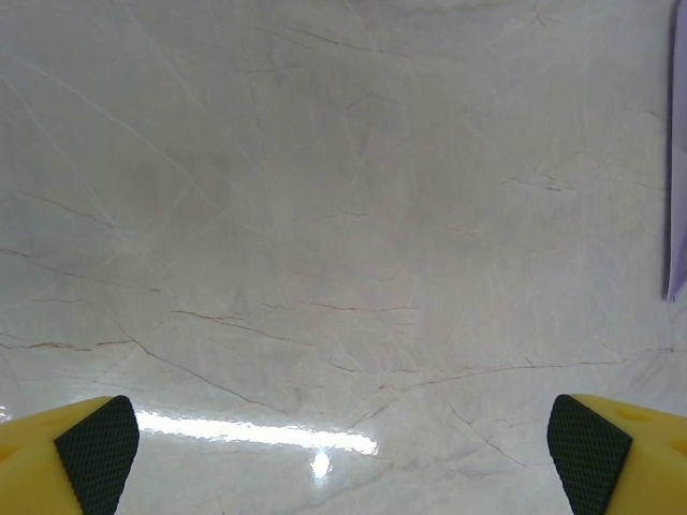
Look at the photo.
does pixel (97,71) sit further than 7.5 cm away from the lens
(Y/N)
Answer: Y
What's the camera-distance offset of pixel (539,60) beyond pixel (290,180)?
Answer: 2.6 cm
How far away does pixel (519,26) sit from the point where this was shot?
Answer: 16.1 cm
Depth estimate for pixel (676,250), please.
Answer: 21.3 cm
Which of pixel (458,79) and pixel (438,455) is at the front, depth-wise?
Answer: pixel (458,79)
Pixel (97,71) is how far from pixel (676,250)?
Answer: 26.4 cm
